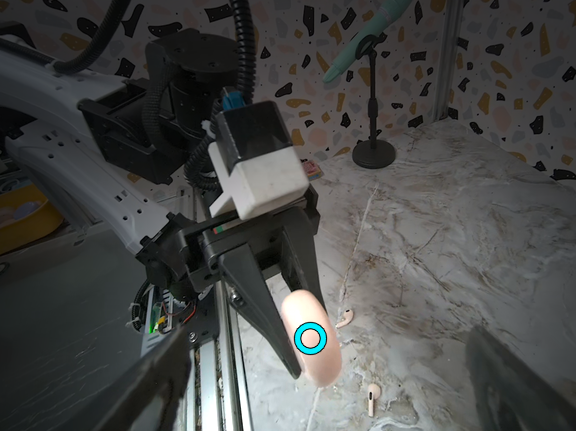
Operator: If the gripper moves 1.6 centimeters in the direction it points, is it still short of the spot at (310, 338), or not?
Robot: yes
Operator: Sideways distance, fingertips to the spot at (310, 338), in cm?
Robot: left by 0.8
